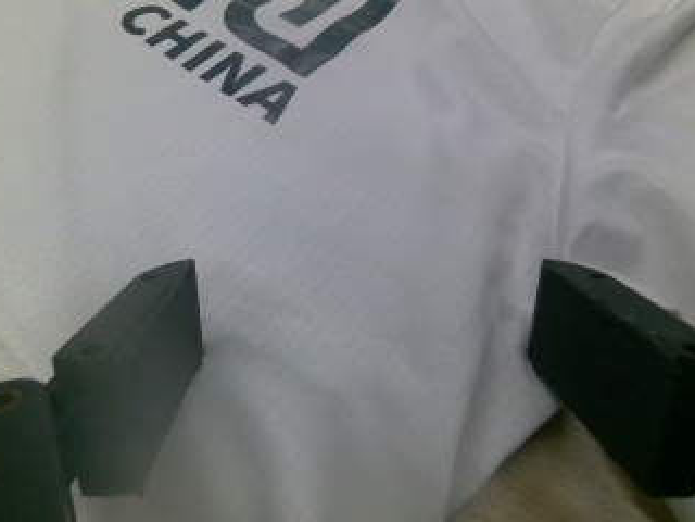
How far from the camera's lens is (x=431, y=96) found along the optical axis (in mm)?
156

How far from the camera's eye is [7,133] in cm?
13.9

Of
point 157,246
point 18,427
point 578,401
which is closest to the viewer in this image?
point 18,427

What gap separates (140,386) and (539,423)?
0.073 m

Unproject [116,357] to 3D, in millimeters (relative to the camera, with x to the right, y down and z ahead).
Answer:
(-32, 13, 64)

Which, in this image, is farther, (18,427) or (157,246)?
(157,246)

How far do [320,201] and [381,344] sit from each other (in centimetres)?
4.5

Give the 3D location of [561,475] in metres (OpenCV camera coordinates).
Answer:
(0.042, 0.043, 0.095)

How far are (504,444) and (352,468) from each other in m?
0.029

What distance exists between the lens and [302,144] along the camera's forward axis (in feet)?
0.460

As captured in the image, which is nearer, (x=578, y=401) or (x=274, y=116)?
(x=578, y=401)

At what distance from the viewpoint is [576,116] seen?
0.164 meters

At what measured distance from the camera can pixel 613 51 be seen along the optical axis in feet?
0.553

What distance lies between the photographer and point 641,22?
170 millimetres

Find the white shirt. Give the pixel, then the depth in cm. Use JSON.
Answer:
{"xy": [387, 218], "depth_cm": 12.4}

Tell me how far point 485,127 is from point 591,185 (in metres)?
0.038

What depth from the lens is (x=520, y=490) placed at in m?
0.094

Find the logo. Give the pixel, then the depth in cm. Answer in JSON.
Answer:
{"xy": [235, 66], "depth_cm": 16.2}

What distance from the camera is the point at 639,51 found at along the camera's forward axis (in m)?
0.166
